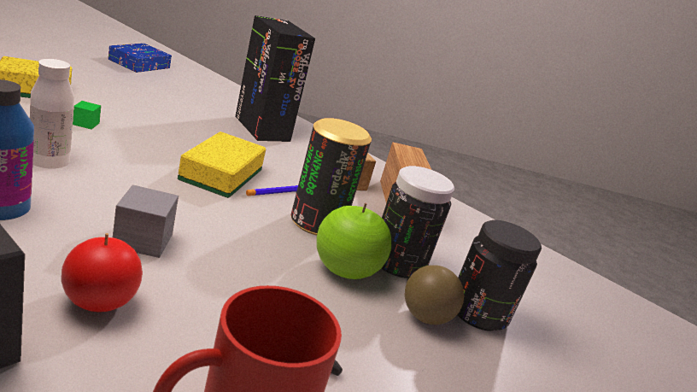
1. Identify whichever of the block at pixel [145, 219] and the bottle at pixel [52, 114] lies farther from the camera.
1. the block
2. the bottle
2
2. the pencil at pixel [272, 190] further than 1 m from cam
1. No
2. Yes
1
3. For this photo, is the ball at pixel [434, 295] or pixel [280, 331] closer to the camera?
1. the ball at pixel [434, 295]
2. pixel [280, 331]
2
